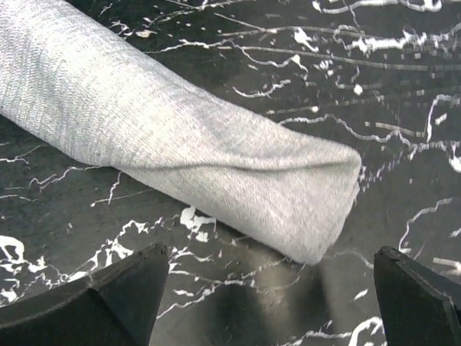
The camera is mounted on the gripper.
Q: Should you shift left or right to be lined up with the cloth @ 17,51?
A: left
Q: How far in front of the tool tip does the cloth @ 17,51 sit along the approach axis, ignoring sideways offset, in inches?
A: approximately 3.6 inches
